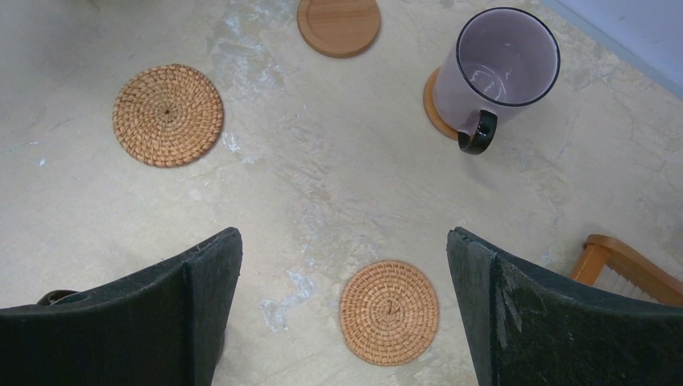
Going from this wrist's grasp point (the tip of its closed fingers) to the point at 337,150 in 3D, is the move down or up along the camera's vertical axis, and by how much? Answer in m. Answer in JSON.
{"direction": "up", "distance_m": 0.065}

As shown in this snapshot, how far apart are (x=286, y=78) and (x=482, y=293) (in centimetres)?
32.0

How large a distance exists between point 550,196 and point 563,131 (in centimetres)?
7.6

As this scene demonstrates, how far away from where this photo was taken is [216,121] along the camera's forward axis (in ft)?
1.155

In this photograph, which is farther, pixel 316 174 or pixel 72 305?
pixel 316 174

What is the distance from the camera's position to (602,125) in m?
0.389

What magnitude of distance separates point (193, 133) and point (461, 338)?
0.336 metres

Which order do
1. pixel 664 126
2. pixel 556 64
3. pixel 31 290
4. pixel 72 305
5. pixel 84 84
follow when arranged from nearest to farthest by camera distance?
1. pixel 72 305
2. pixel 556 64
3. pixel 31 290
4. pixel 84 84
5. pixel 664 126

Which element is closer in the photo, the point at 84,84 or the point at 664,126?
the point at 84,84

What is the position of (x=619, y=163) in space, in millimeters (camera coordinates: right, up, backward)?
(301, 39, -384)

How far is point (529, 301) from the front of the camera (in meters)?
0.083

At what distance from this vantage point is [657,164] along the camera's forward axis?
38.7cm

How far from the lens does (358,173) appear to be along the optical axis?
360 millimetres

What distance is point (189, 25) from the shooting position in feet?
1.208

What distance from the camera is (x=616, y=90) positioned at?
396 mm

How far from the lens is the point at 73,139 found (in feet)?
1.125

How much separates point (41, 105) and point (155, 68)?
0.117 meters

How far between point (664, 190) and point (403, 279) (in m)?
0.311

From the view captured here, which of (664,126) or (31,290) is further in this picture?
(664,126)

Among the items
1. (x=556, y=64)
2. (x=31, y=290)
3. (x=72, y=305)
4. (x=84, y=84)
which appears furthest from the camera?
(x=84, y=84)

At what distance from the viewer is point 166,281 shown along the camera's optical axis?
3.49 inches

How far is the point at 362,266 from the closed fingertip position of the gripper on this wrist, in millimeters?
205

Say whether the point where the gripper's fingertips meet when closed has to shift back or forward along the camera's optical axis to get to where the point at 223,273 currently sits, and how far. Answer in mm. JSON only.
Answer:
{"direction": "back", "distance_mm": 23}

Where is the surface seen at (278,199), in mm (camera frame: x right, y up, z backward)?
(-70, 0, -350)

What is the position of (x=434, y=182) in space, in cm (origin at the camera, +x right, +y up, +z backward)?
(9.0, 1.7, -36.5)

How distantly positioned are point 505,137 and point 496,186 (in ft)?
0.180

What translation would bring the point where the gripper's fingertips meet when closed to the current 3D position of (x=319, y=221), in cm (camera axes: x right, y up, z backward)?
(-2.7, -0.8, -20.1)
